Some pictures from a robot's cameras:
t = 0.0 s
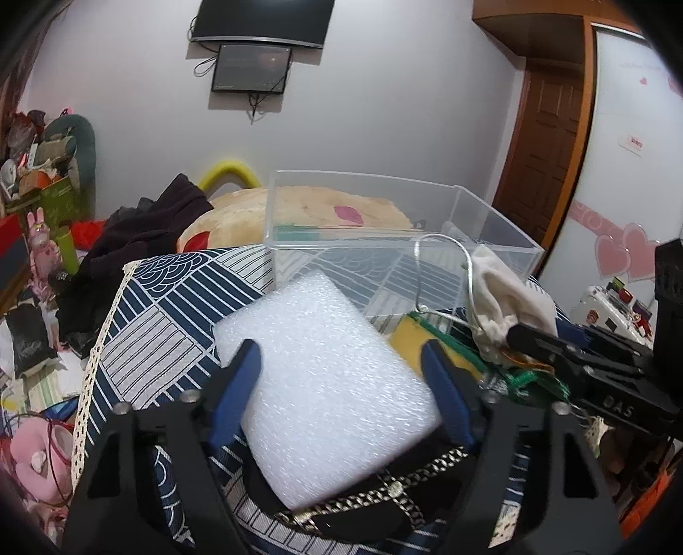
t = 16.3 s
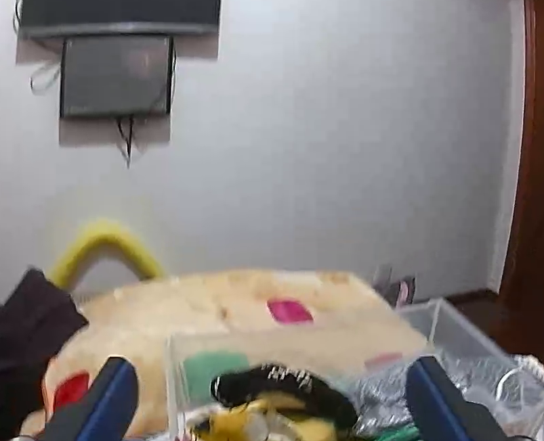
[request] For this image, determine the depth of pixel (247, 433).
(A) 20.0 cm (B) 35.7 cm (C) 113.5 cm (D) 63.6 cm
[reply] (A)
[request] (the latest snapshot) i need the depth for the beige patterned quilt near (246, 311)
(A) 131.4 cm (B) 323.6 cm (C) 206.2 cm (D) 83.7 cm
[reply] (D)
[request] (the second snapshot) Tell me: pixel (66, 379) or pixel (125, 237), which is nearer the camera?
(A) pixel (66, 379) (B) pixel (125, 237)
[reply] (A)
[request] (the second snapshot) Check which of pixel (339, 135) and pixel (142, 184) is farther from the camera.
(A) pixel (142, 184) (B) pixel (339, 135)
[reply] (B)
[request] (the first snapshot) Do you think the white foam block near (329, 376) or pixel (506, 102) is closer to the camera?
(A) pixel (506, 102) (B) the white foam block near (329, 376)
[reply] (B)
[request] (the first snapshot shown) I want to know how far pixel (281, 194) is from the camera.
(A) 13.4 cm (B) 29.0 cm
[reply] (B)
